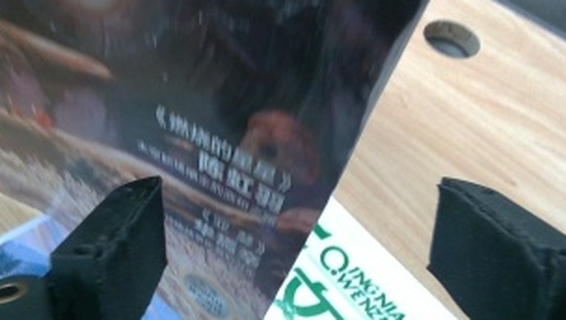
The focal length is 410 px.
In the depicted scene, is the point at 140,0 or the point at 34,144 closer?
the point at 140,0

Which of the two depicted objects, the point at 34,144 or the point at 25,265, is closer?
the point at 34,144

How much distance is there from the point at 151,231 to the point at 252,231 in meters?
0.037

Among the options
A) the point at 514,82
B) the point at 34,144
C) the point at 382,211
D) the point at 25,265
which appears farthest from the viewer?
the point at 514,82

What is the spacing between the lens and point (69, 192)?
0.170 meters

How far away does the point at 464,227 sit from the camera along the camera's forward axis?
0.284ft

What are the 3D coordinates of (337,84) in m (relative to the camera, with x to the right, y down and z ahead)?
(0.010, -0.014, 0.076)

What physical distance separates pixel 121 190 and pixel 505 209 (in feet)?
0.265

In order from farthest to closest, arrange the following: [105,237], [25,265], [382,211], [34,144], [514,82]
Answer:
[514,82] > [382,211] > [25,265] > [34,144] > [105,237]

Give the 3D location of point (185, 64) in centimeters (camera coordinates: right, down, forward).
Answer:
(-2.2, -2.2, 9.1)

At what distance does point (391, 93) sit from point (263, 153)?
0.242 metres

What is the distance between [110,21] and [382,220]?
20.0 centimetres

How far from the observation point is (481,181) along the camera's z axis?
0.913ft

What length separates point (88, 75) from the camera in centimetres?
11.0

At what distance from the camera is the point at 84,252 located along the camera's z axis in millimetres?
65

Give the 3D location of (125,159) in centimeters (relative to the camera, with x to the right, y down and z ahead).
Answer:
(-5.1, 0.0, 12.8)

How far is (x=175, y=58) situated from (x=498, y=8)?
401 millimetres

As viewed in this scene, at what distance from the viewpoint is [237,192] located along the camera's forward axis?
109mm

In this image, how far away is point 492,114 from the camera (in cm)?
31.6

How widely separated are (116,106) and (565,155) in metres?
0.313

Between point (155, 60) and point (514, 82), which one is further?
point (514, 82)

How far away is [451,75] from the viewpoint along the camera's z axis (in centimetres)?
33.6

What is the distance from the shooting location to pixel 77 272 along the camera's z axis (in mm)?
62
